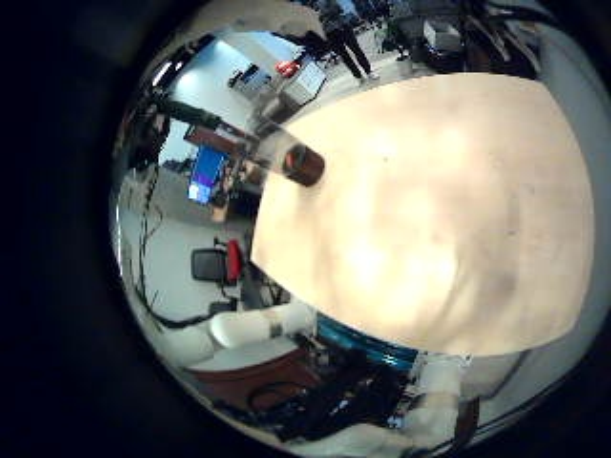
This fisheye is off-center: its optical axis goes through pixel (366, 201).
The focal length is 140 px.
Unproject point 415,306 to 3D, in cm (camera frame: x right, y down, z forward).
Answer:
(9.5, 20.5, 23.3)

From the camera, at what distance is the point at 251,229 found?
6.412 ft

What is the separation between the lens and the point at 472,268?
0.679 feet

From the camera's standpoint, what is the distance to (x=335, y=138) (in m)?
0.460

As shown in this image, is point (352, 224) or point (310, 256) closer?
point (352, 224)

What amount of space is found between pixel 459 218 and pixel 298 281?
0.459m

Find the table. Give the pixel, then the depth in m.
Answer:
[440,210], 0.262 m

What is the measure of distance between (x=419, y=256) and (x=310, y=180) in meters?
0.362

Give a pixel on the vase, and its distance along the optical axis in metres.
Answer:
(296, 161), 0.353 metres

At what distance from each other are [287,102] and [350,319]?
10.547ft

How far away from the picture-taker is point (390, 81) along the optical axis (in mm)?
1470

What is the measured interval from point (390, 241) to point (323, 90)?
2.997 m

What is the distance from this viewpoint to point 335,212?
0.377 m

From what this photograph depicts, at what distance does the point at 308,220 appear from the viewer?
0.416 m

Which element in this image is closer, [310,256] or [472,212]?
[472,212]

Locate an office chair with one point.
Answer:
[214,262]

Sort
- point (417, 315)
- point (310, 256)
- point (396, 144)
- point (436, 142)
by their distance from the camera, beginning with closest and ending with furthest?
1. point (417, 315)
2. point (436, 142)
3. point (396, 144)
4. point (310, 256)

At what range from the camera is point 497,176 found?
0.220 meters

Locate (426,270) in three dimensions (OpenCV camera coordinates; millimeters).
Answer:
(114, 130, 245)

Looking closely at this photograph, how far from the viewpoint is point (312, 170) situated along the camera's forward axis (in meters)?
0.402
